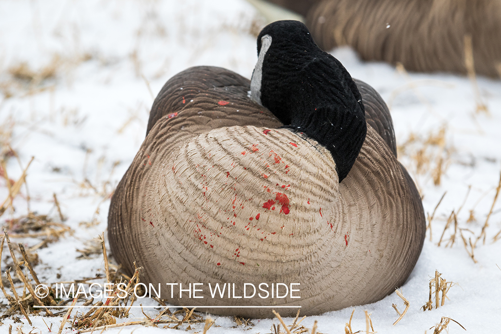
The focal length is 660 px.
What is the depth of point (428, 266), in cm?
71.1
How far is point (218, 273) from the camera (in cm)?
60.5
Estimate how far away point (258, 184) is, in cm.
57.9
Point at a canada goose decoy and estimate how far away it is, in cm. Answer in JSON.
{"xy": [268, 189], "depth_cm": 57.8}
